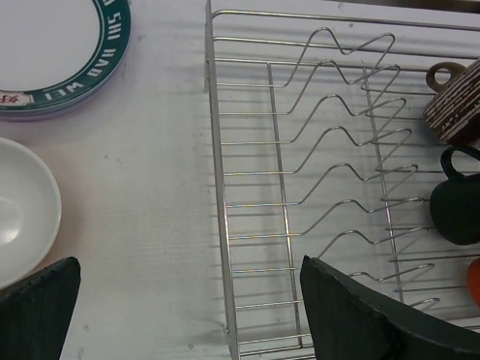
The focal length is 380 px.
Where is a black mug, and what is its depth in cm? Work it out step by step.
Pixel: (468, 205)
Edge pixels: (470, 148), (470, 243)
Size in pixels = 243 - 148 = 95 px
True size ≈ 9.1 cm
Depth = focal length × true size / size in pixels = 380 × 9.1 / 95 = 36.4 cm
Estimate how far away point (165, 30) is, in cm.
39.0
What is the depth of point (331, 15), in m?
0.436
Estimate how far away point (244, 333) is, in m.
0.348
